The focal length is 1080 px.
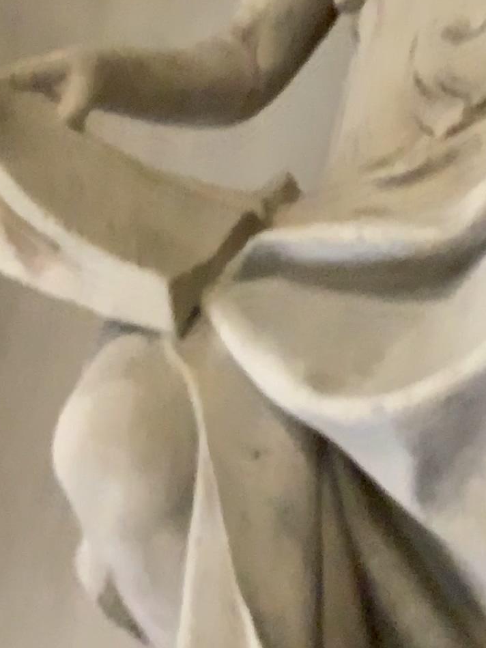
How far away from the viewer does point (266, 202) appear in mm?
1677

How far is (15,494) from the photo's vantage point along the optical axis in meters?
2.56

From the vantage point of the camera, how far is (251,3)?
2.25 meters

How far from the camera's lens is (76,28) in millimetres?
2918

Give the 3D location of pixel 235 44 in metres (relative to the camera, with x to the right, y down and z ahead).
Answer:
(-0.02, -0.58, 2.19)

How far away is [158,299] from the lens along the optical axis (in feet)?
4.69

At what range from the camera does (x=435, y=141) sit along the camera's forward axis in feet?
5.71

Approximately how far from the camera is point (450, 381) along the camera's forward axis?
105 cm

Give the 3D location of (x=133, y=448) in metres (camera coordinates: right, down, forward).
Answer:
(-0.13, 0.15, 1.34)

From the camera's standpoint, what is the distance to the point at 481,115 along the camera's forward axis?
1700 mm

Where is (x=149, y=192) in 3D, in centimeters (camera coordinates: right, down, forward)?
(-14, -20, 161)

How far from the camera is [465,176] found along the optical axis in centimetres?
143
